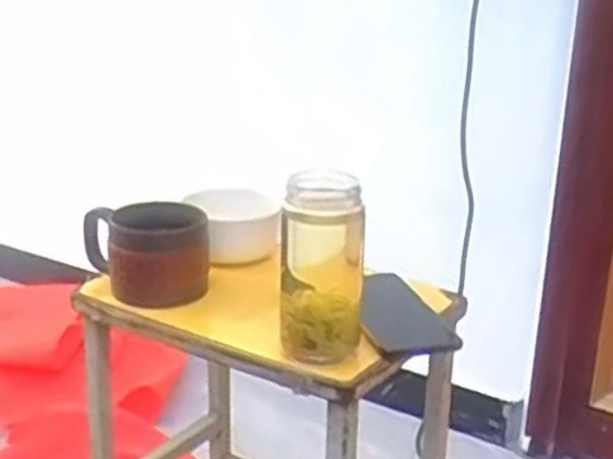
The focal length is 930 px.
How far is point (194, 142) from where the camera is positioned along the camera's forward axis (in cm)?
190.6

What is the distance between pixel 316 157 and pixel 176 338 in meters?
0.858

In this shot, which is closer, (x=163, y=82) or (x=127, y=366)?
(x=127, y=366)

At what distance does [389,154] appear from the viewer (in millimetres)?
1507

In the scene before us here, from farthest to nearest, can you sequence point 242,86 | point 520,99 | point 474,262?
point 242,86
point 474,262
point 520,99

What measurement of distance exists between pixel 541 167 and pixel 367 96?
37.9 cm

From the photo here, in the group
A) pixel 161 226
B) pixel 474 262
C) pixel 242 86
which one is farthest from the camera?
pixel 242 86

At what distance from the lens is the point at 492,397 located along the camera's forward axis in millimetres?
1440

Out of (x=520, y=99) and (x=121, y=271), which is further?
(x=520, y=99)

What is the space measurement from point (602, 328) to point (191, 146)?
93.5 centimetres

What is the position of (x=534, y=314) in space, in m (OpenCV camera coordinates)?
(0.328, 0.122, 1.344)

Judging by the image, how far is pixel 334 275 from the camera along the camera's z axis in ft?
2.515

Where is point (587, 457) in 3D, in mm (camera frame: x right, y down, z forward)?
(428, 347, 1424)

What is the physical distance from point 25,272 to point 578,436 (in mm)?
1124

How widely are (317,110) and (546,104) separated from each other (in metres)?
0.531

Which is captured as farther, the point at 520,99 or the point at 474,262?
the point at 474,262

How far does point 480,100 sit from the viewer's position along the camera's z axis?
124.8 cm

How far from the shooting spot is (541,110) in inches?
45.65

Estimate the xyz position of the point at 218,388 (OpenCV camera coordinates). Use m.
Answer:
(-0.105, 0.189, 1.106)

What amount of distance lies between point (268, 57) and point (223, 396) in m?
0.765

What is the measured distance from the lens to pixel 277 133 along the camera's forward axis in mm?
1702

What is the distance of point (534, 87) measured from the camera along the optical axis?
45.55 inches

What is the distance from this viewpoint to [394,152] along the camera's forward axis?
149.8 cm
